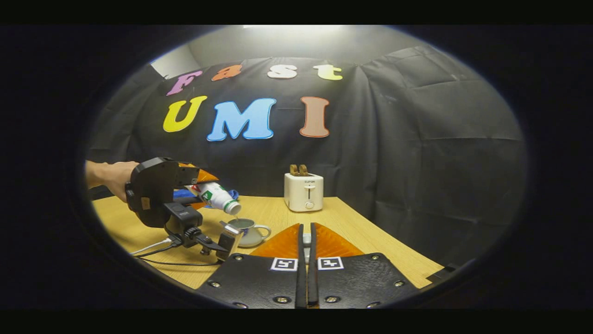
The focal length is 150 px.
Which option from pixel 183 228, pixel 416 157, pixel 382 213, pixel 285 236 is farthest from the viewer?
pixel 382 213

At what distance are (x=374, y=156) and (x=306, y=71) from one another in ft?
2.317

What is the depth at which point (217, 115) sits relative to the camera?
2.160ft

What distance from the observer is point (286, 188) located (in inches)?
24.57

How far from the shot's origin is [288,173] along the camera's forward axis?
66.1cm

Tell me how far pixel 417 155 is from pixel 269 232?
61.2 centimetres

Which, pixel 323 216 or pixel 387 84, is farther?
pixel 387 84

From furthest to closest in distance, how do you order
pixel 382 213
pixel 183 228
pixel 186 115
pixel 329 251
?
1. pixel 186 115
2. pixel 382 213
3. pixel 183 228
4. pixel 329 251

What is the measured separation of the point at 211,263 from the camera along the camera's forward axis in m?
0.179

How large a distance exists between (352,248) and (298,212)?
0.443 metres

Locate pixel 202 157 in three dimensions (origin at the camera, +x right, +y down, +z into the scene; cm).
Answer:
(-51.3, -8.3, 66.6)

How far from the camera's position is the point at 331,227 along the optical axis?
374 millimetres

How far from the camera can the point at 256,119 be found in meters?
0.683

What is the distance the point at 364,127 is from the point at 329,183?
0.381 m

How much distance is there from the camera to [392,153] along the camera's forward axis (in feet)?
1.770

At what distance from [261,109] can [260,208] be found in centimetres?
54.9

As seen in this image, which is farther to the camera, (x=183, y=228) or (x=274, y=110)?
(x=274, y=110)

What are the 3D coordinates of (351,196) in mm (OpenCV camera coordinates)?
(272, 144, 687)

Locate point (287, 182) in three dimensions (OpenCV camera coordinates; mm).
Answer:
(-41, 52, 585)

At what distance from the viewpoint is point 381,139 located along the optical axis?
23.54 inches

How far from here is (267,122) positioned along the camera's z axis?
0.689m

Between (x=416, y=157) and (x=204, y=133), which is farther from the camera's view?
(x=204, y=133)

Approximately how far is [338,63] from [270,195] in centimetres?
109.5
